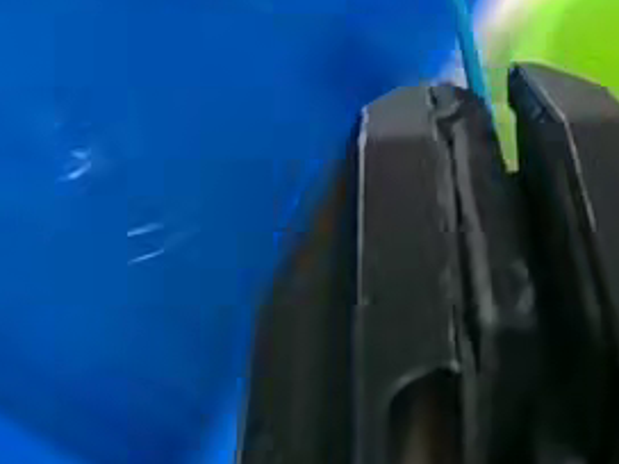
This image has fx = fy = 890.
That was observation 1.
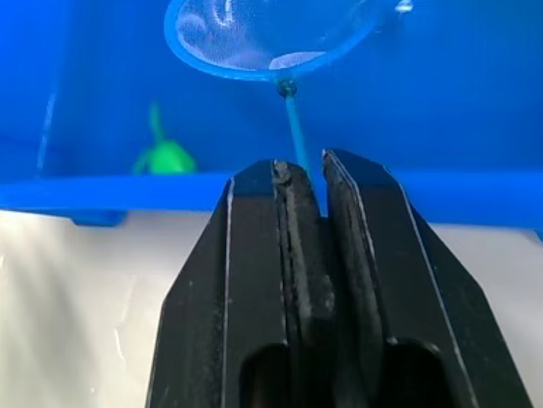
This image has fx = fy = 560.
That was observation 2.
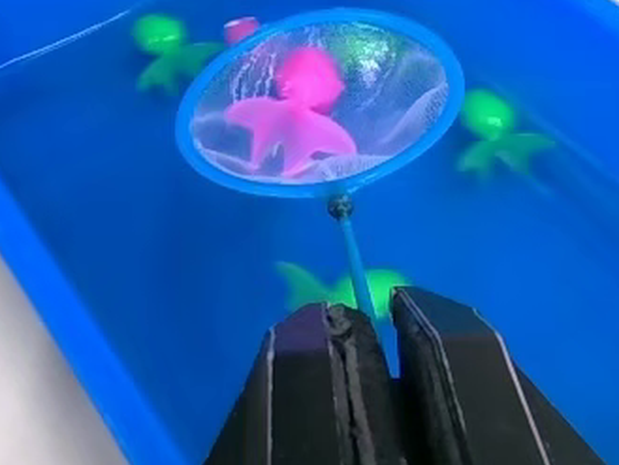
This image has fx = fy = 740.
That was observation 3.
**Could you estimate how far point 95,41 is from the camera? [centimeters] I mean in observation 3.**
28.7

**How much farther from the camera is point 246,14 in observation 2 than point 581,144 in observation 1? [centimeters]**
12.2

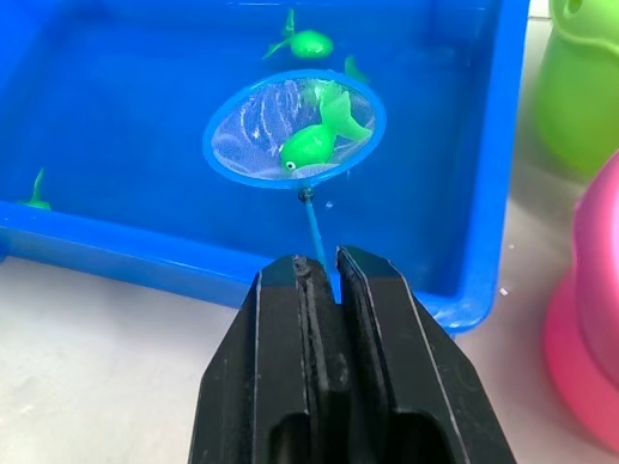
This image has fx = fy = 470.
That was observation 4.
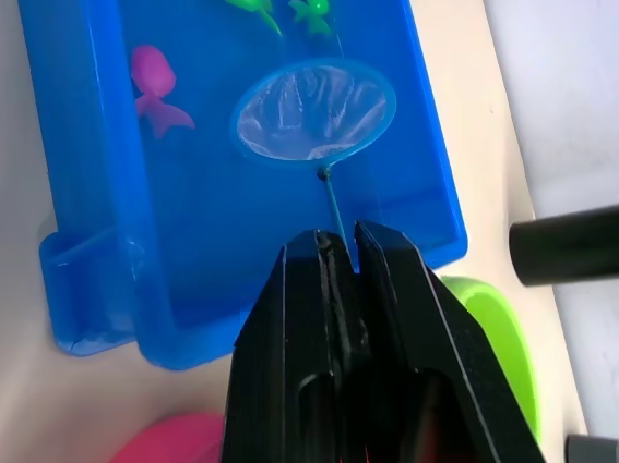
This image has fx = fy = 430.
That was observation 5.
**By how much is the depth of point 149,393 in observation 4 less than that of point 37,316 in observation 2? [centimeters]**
8.8

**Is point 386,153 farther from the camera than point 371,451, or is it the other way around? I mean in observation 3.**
point 386,153

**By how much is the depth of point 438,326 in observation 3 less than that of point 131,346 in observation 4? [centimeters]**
14.3

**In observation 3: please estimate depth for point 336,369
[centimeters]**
7.2

